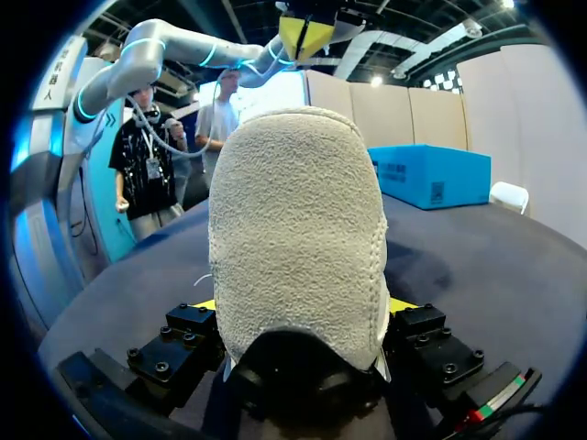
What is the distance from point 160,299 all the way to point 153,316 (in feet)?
0.094

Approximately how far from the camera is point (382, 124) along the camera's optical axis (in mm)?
2015

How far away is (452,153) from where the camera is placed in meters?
0.324

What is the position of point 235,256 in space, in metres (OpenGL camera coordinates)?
(-0.025, -0.011, -0.063)

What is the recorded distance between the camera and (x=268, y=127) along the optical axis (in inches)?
2.57

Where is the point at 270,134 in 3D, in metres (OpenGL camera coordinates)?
(-0.013, 0.034, -0.065)

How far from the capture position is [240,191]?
6.6 cm

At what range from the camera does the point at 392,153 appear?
0.458 m

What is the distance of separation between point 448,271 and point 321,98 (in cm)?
205.1

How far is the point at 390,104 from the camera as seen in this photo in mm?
1912

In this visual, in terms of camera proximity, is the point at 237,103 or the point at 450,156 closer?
the point at 450,156

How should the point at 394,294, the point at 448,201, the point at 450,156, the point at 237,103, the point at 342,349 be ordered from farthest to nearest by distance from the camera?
the point at 237,103, the point at 448,201, the point at 450,156, the point at 394,294, the point at 342,349

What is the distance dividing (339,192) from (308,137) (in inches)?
0.92

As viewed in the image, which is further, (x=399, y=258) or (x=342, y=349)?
(x=399, y=258)

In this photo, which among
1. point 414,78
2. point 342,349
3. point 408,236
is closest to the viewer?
point 342,349

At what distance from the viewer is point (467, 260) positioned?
6.68 inches

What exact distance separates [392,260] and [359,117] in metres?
2.322

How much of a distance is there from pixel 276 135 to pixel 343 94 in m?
2.373

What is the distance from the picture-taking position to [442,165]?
1.089 ft

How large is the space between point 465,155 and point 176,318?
1.835ft

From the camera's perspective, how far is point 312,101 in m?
1.639

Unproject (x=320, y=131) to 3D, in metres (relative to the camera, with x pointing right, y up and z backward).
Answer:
(0.005, 0.035, -0.065)

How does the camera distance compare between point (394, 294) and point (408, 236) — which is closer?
point (394, 294)
